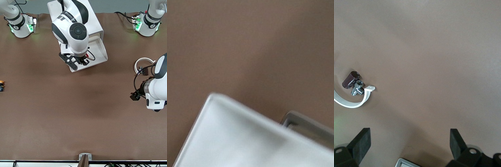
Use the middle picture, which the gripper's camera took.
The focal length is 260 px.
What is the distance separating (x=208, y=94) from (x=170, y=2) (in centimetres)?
13.1

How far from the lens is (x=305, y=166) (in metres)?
0.368

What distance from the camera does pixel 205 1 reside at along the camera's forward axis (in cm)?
34.9

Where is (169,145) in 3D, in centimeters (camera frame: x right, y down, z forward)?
(-11.9, 9.1, 36.1)

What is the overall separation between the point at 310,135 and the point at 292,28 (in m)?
0.165

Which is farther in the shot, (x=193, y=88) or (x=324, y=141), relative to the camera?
(x=324, y=141)

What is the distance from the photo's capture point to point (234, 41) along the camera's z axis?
36.5 centimetres

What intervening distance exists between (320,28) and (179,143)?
267 millimetres

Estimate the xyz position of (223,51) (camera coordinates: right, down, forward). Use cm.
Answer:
(-3.8, -4.5, 36.3)

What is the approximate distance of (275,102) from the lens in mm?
391

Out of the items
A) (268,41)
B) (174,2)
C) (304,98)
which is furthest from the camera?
(304,98)

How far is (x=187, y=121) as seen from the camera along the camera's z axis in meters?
0.363

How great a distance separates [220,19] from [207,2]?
0.090 ft

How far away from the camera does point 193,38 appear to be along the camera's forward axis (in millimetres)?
351

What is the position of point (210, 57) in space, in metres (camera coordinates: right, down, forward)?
(-0.056, -0.036, 0.360)

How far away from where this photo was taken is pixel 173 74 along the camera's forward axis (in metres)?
0.350

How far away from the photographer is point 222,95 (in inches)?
14.59

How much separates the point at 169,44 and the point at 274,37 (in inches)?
5.80

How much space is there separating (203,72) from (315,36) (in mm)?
174

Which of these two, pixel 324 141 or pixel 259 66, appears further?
pixel 324 141

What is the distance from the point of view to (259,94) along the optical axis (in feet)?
1.257

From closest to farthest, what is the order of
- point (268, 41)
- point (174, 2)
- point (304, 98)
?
point (174, 2)
point (268, 41)
point (304, 98)

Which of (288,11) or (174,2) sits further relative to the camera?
(288,11)
